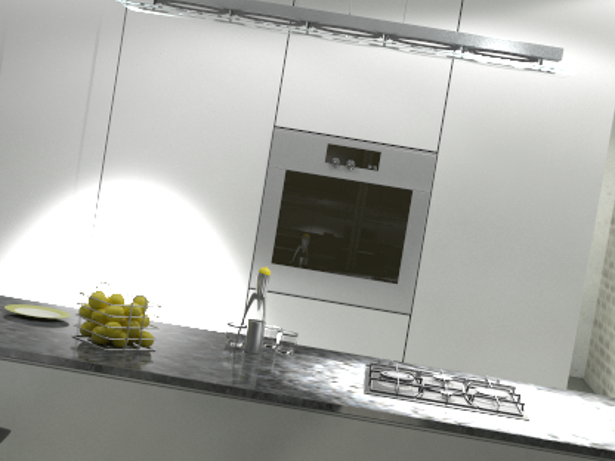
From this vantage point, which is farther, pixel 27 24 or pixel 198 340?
pixel 27 24

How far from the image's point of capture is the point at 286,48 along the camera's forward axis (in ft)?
18.2

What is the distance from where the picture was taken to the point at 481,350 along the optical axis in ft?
18.3

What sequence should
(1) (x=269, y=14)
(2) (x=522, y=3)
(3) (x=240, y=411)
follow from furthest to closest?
(2) (x=522, y=3)
(1) (x=269, y=14)
(3) (x=240, y=411)

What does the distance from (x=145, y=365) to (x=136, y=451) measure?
9.7 inches

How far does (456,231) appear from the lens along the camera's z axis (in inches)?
218

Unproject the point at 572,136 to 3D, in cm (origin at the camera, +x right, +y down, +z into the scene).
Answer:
(111, -39, 549)

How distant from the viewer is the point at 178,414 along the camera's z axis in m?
3.73

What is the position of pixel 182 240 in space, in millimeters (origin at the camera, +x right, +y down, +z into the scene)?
(-534, 41, 5611)

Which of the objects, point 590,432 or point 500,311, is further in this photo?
point 500,311

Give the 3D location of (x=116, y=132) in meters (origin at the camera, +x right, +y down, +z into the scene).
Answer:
(-0.82, -0.42, 5.60)

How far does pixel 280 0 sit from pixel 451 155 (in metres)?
0.98

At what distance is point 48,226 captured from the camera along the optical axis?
5641mm

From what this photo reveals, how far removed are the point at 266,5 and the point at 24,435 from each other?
5.16 ft

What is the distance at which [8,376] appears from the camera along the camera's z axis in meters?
3.75

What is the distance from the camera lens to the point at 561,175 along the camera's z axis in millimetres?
5502

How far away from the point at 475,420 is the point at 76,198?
246cm

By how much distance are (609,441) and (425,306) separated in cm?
185

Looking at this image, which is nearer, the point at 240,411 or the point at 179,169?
the point at 240,411

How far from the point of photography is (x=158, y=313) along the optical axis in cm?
564

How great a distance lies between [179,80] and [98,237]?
757mm

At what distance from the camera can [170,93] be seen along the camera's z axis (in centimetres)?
557

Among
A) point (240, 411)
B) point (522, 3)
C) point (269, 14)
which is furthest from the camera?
point (522, 3)
